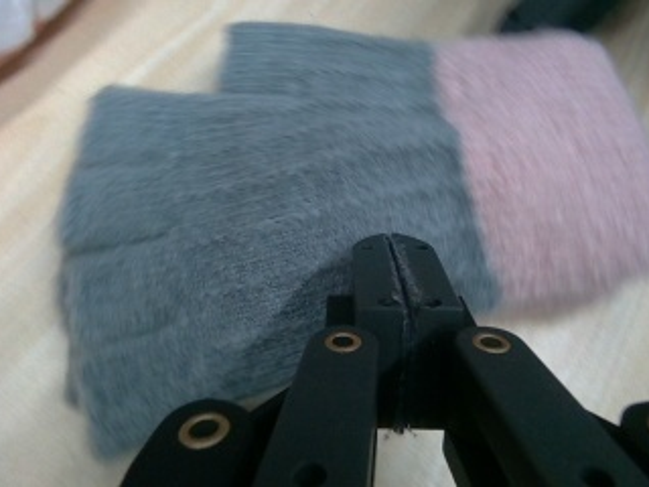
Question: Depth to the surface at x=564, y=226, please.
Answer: 11 cm

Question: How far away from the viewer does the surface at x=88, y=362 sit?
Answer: 10 cm

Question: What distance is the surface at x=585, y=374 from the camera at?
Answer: 13 cm

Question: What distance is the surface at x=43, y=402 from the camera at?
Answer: 11 cm

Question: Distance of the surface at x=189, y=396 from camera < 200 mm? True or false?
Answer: true

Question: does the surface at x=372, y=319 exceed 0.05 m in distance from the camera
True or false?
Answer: true

